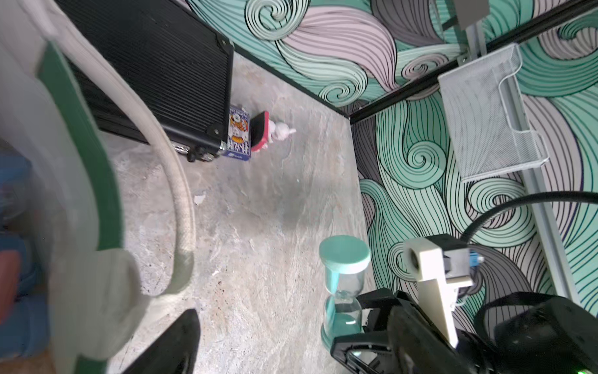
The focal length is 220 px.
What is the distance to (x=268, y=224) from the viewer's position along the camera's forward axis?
1.468ft

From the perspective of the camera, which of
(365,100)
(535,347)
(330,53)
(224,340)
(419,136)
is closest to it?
(535,347)

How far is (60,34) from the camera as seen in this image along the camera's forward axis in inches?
3.66

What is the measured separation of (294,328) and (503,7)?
801mm

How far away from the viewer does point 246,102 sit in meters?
0.47

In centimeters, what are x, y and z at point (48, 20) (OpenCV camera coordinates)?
(-10.4, -6.5, 9.0)

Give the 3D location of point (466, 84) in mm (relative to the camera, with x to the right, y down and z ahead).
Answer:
(428, -244, 580)

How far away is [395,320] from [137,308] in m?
0.11

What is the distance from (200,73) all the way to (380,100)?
646 millimetres

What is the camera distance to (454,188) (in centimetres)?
65.5

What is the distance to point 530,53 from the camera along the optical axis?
0.57m

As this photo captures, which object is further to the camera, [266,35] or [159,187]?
[266,35]

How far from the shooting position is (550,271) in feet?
1.66

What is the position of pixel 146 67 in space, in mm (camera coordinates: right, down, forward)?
(-194, -142, 277)

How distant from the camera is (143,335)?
26.8 cm

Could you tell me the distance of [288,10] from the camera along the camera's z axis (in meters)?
0.46

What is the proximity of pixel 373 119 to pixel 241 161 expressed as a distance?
0.58 metres

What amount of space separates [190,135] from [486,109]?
0.67 m

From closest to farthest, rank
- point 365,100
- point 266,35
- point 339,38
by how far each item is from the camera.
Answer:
point 266,35, point 339,38, point 365,100

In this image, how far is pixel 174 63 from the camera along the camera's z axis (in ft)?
1.00

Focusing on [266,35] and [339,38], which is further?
[339,38]

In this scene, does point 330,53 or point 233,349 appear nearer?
point 233,349

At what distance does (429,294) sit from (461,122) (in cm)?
54.0
